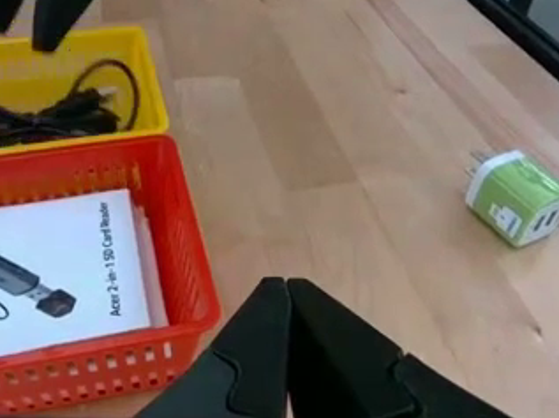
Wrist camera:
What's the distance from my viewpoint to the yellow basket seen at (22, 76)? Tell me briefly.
0.353 m, roughly.

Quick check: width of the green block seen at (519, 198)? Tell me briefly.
roughly 0.049 m

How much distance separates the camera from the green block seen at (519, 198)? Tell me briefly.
0.285 m or so.

